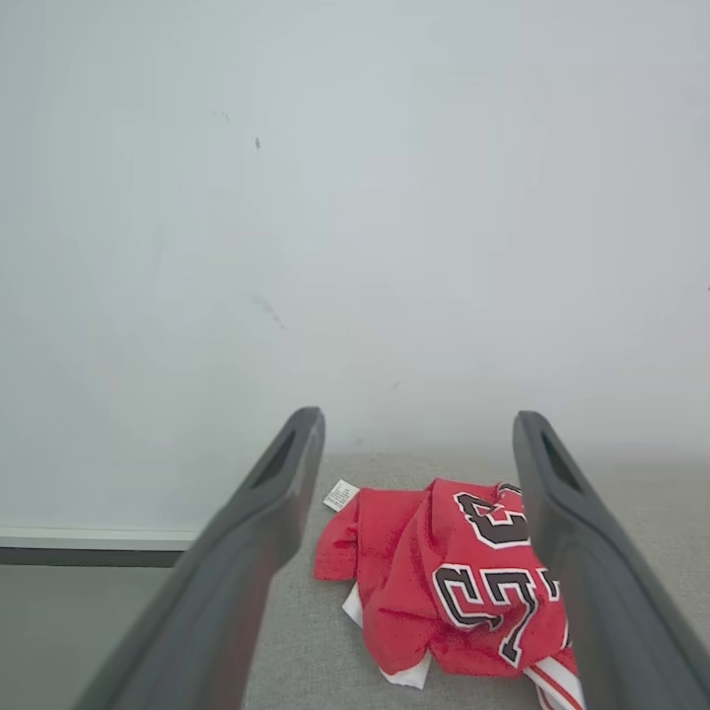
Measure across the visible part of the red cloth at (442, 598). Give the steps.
Actual size ~ 12.6 cm
Endpoints: (436, 479), (446, 670)
Size in the image = sqrt((446 - 436)**2 + (670 - 479)**2) = 191 px
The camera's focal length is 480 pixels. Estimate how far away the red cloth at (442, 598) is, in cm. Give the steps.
Depth = focal length * actual size / size in the image = 480 * 12.6 / 191 = 31.7 cm
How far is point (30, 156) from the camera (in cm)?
40.9
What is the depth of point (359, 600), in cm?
33.0
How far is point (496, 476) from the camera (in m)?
0.500
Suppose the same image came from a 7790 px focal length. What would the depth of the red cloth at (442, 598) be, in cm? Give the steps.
Depth = focal length * actual size / size in the image = 7790 * 12.6 / 191 = 513.9 cm
